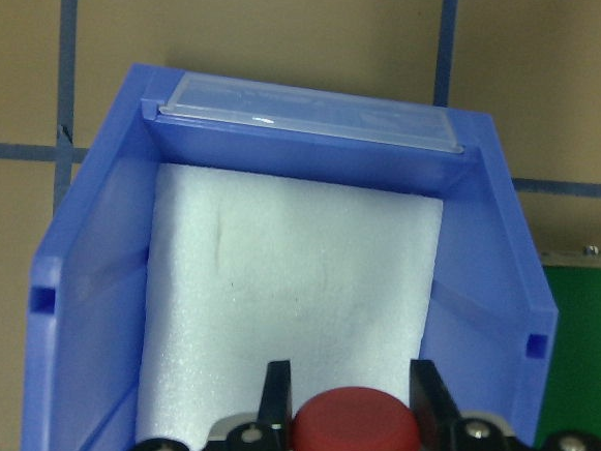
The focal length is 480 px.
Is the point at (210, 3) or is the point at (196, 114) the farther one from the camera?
The point at (210, 3)
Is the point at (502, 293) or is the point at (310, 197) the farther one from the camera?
The point at (310, 197)
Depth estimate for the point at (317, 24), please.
Around 30.9 centimetres
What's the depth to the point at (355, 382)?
Around 29.6 centimetres
